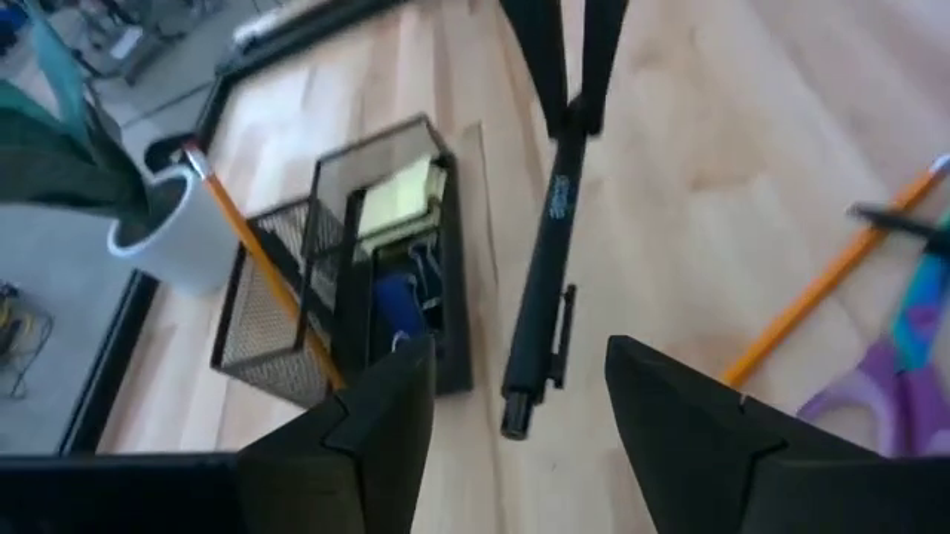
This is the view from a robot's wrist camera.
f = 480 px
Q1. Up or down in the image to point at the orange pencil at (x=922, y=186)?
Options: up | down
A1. up

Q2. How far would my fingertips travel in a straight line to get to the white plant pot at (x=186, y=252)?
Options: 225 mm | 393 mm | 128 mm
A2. 393 mm

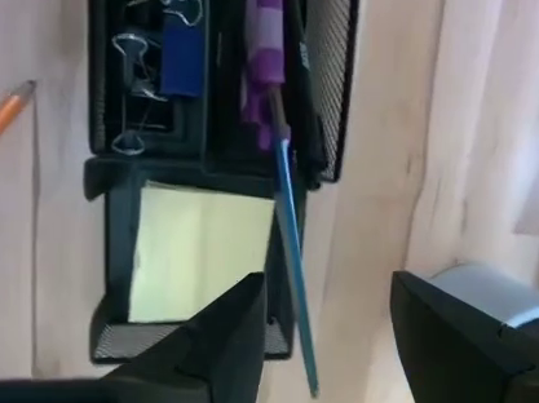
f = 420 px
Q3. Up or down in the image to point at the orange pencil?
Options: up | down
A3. up

